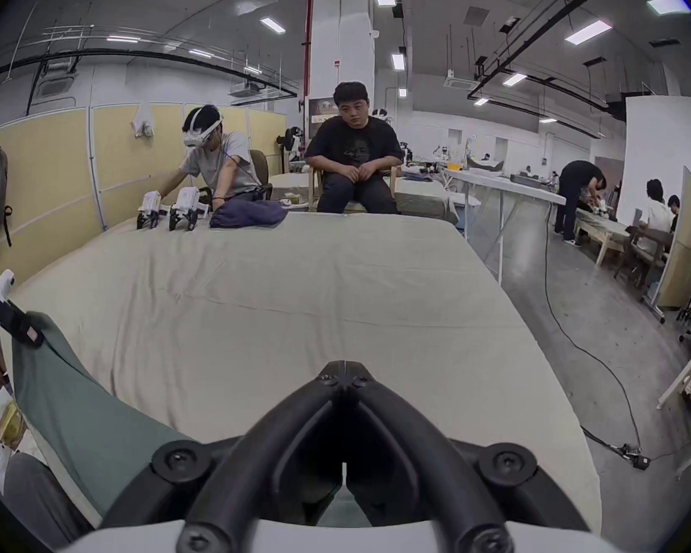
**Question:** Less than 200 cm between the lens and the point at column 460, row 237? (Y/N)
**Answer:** Y.

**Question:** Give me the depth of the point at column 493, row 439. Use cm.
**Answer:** Around 21.1 cm.

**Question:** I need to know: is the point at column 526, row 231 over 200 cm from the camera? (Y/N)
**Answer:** Y.

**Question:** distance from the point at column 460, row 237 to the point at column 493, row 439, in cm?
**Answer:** Around 72.6 cm.

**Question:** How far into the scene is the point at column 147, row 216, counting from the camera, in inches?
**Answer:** Around 37.5 in.

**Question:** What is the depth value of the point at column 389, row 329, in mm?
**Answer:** Around 403 mm.

